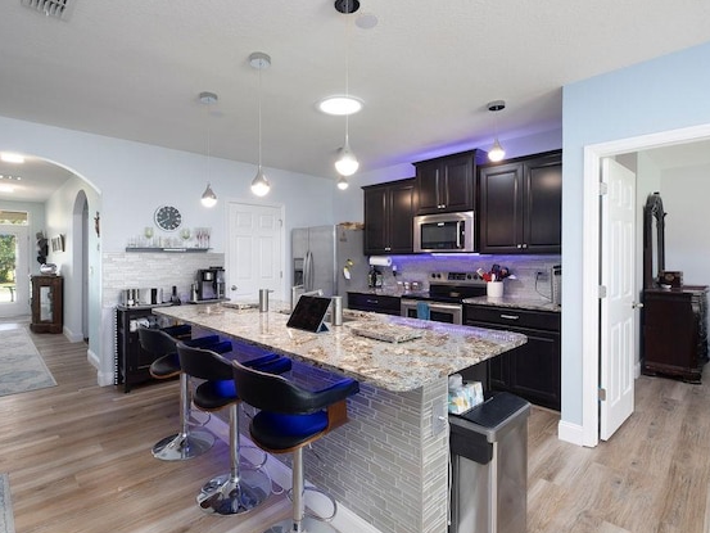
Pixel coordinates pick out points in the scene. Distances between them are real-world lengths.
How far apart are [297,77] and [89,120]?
87.1 inches

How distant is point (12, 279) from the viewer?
8565 mm

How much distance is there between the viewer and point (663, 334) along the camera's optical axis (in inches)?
174

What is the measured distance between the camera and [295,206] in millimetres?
5999

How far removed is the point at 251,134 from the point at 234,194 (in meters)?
1.34

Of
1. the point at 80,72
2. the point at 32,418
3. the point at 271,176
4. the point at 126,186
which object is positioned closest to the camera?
the point at 80,72

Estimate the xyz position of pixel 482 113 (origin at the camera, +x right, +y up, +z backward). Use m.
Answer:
(1.14, 1.37, -3.60)

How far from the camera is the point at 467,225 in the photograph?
4.33 metres

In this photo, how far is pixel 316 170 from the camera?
579 centimetres

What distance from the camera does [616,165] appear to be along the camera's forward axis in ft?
10.1

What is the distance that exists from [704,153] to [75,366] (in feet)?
26.6

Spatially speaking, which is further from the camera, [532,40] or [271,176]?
[271,176]

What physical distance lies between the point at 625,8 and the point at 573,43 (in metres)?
0.33

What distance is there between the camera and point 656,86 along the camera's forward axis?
2.60m

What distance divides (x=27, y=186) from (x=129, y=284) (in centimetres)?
435

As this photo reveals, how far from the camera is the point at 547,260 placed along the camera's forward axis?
420cm

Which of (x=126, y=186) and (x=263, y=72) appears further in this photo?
(x=126, y=186)

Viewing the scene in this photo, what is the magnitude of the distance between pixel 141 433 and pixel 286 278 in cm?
318

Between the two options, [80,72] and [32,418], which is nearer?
[80,72]

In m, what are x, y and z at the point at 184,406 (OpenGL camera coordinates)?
(-1.23, -1.00, -2.79)

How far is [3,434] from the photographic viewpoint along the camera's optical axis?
3013 mm

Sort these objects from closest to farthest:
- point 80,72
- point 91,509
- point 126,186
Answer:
point 91,509 < point 80,72 < point 126,186

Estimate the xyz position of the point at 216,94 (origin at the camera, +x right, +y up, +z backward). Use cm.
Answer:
(-109, 135, -308)
